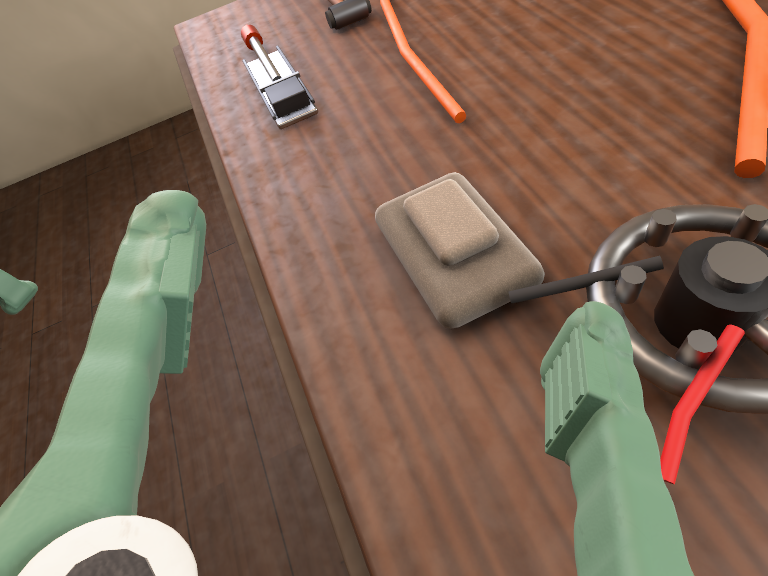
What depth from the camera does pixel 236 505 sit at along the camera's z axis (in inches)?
51.55

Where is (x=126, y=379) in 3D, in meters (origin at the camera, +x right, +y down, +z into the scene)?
(-0.040, 0.014, 0.074)

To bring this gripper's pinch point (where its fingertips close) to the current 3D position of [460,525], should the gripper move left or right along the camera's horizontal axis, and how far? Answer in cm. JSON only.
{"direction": "right", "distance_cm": 8.0}

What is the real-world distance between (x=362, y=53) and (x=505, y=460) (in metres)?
0.945

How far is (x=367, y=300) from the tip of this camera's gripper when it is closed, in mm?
560

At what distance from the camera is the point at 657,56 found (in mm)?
890

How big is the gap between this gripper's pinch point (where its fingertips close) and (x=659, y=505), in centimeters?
8.0

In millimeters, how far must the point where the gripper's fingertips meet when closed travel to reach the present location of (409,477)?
460

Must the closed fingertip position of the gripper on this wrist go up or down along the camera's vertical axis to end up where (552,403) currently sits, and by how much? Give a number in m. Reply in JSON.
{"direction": "down", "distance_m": 0.029}

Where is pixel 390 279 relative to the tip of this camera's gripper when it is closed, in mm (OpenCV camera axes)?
(9, -13, 573)

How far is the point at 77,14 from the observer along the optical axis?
2092mm

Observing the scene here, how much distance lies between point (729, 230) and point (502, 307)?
0.287 meters

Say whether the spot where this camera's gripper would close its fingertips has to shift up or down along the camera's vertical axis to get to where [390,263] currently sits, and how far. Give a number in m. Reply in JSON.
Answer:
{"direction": "up", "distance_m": 0.038}

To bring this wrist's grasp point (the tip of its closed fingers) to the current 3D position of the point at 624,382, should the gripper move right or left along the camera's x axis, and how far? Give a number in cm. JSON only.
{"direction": "right", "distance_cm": 5.6}

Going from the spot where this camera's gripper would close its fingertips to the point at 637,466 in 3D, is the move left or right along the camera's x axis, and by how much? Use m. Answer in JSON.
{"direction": "right", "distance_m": 0.047}

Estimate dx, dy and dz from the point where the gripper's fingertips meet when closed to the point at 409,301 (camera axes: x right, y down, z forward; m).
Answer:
(0.035, 0.018, 0.544)

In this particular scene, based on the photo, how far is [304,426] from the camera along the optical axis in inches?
25.77

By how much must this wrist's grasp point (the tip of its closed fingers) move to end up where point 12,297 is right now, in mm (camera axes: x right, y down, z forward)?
(-312, 7, 263)

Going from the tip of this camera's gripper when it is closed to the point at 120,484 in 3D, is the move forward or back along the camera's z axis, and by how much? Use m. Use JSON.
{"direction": "back", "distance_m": 0.075}

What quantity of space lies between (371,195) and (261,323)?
3.169 feet
